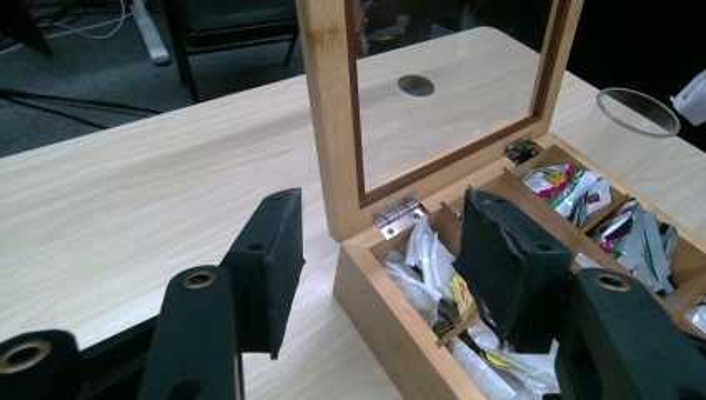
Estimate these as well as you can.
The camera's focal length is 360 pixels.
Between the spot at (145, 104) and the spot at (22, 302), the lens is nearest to the spot at (22, 302).
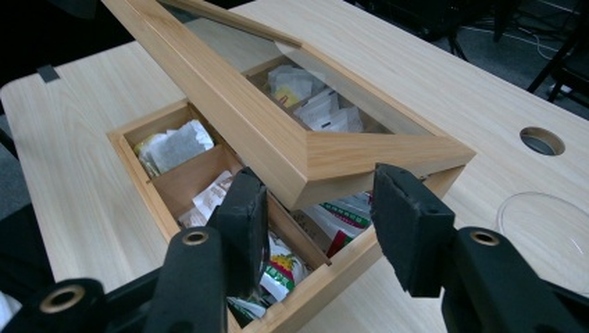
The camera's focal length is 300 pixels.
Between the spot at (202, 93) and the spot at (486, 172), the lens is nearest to the spot at (202, 93).
